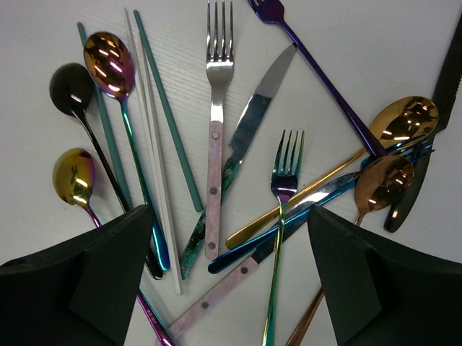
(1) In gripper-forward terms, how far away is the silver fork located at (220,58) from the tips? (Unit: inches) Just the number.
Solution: 6
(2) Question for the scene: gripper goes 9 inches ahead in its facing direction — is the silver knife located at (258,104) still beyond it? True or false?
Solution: false
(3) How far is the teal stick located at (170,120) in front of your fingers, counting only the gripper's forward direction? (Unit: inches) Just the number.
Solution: 4
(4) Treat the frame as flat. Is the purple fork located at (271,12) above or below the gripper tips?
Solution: above
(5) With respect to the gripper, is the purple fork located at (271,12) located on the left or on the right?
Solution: right
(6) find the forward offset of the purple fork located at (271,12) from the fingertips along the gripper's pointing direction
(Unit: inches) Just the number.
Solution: 7
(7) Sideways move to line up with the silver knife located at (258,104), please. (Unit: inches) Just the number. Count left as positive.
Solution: -1
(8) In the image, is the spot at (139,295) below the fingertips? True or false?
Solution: true
